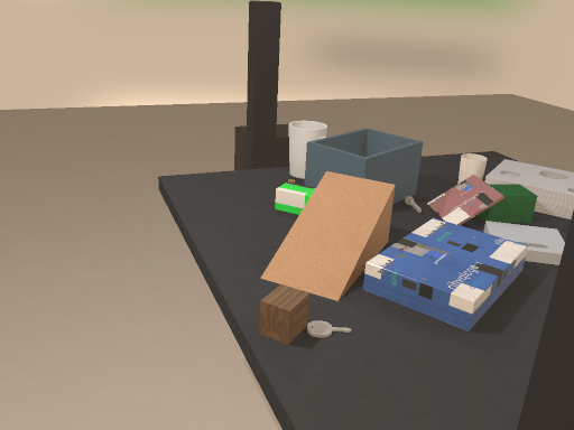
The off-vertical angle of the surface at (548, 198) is 0 deg.
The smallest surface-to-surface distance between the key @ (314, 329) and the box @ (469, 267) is 88 millimetres.
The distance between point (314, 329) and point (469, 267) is 219 millimetres.
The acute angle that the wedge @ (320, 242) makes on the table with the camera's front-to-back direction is 26 deg.
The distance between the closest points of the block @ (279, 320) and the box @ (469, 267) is 112 millimetres.
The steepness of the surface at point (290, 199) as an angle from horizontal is 90 deg.
